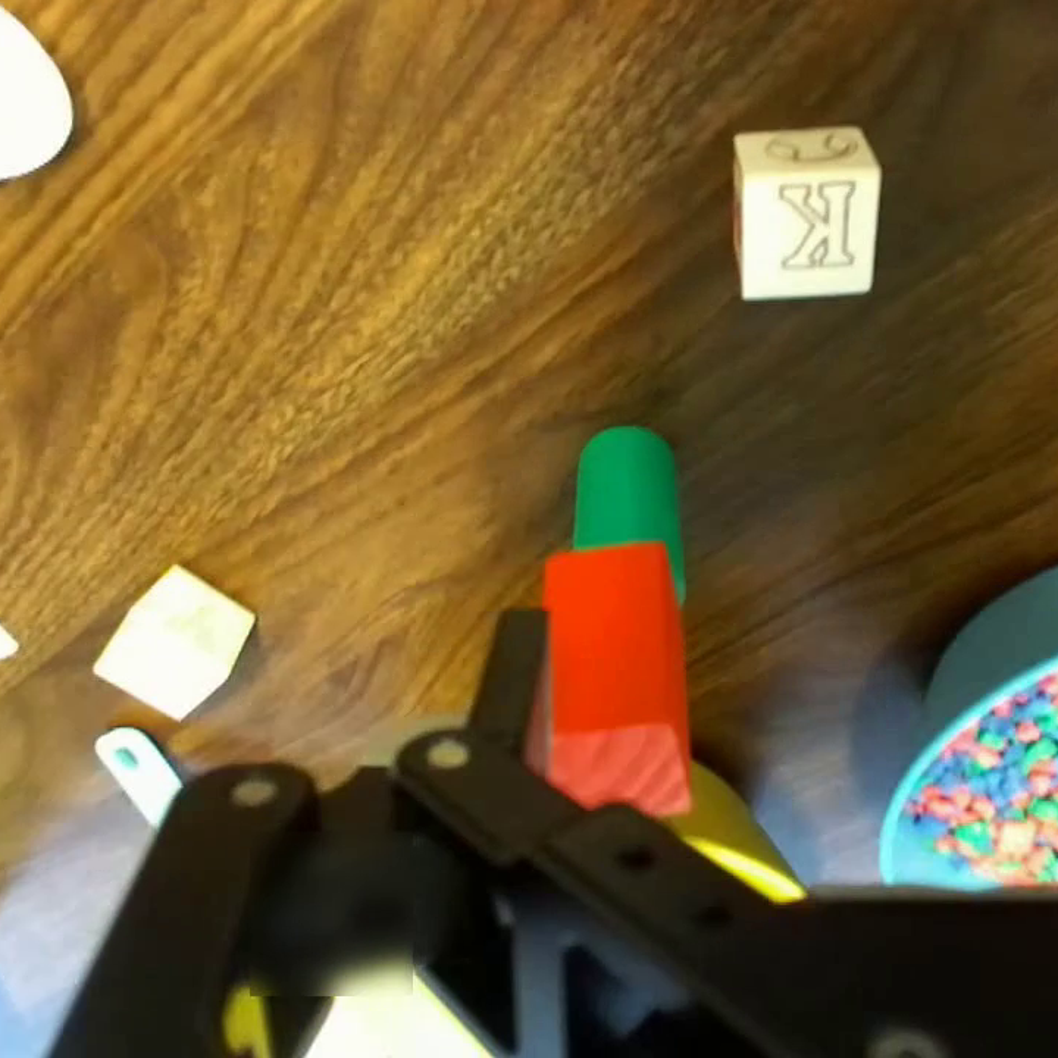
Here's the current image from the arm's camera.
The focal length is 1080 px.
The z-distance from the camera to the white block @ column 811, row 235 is 10 inches.
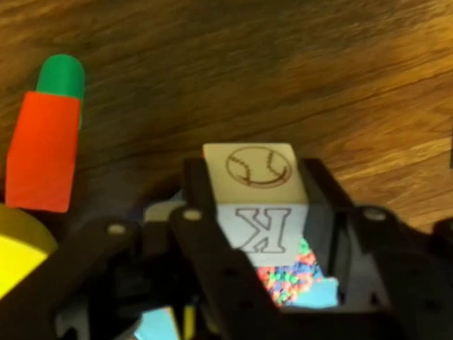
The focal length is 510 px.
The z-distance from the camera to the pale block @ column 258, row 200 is 6 inches.
